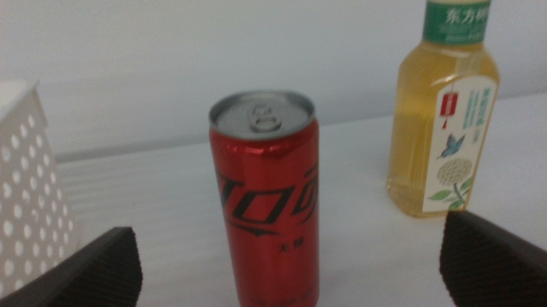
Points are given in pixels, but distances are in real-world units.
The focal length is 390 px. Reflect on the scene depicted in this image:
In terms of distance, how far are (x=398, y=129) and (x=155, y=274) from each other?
0.227 meters

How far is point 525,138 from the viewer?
426mm

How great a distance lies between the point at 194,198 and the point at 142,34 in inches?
7.49

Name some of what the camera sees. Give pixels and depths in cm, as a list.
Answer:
- can [267,212]: 19.6 cm
- juice bottle [444,111]: 27.5 cm

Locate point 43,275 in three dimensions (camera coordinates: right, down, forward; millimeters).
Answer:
(-53, 27, 87)

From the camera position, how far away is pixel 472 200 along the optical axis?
0.356m

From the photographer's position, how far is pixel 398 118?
1.031 ft

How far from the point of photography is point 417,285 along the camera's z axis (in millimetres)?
281

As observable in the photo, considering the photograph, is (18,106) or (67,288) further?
(18,106)

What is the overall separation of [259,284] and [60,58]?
345 millimetres

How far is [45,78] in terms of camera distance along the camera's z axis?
42.7cm

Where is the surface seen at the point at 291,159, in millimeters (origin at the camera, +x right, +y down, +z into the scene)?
(6, 2, 183)

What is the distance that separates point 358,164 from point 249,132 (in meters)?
0.253

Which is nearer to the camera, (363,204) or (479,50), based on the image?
(479,50)

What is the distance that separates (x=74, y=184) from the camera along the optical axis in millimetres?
419

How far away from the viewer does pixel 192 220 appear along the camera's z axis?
0.356m

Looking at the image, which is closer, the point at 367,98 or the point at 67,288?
the point at 67,288

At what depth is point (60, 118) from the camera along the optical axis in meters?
0.458
